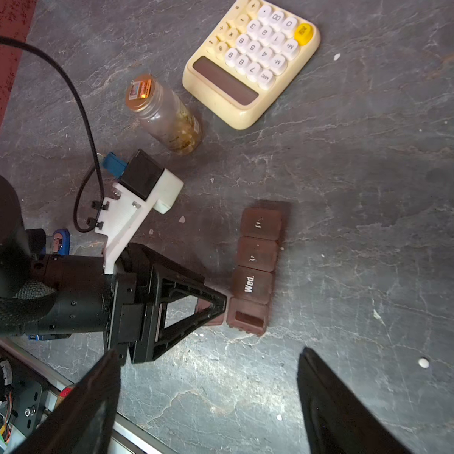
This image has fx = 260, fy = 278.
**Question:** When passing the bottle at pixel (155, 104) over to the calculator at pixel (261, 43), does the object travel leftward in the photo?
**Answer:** no

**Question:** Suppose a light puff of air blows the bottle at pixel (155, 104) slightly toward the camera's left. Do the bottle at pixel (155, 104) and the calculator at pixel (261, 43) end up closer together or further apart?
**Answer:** further apart

